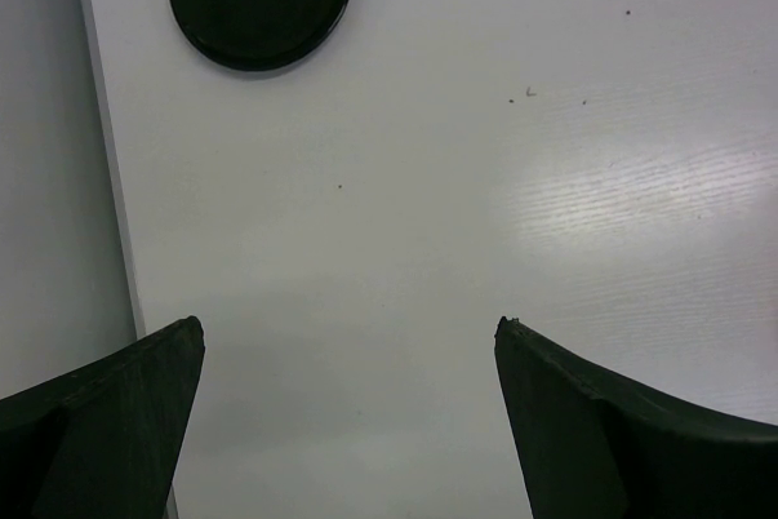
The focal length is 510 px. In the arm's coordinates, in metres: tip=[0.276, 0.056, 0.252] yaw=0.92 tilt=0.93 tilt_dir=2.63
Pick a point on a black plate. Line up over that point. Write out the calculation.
Black plate: at (254, 14)
Spot straight below the gripper: (415, 305)
Error right in the image ≈ -0.122 m
Error up in the image ≈ 0.229 m
Image right, in the arm's axes = (cos(yaw), sin(yaw)) = (cos(0.92), sin(0.92)) = (0.606, 0.796)
Image up, in the arm's axes = (-sin(yaw), cos(yaw)) = (-0.796, 0.606)
Move = error right × image right + error up × image up = -0.122 × (0.606, 0.796) + 0.229 × (-0.796, 0.606) = (-0.256, 0.042) m
New position = tip + move = (0.276, 0.056) + (-0.256, 0.042) = (0.020, 0.098) m
Distance to move = √((-0.256)² + 0.042²) = 0.259 m
Lined up already (within 0.02 m)? 0.259 ≥ 0.02, so no
